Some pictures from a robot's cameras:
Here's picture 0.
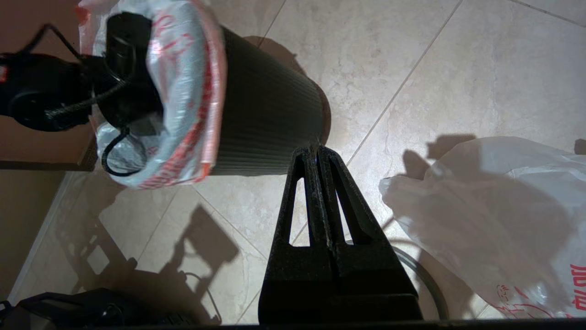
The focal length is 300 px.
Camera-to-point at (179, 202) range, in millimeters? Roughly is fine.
705 mm
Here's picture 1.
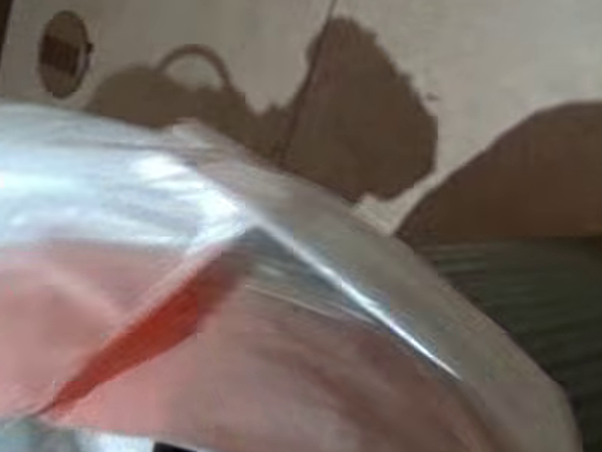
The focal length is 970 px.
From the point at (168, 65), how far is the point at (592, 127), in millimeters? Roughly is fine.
246 mm
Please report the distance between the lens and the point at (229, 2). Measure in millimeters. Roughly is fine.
515 mm
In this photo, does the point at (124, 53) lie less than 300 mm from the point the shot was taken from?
no
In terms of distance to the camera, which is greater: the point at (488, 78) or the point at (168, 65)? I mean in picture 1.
the point at (168, 65)
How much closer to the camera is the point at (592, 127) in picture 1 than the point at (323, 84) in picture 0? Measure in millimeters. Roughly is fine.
169 mm
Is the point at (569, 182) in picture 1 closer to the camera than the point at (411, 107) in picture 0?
yes
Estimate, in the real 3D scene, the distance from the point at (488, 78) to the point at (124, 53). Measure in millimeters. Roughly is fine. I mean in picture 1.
242 mm
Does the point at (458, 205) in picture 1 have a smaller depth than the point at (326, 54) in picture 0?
yes
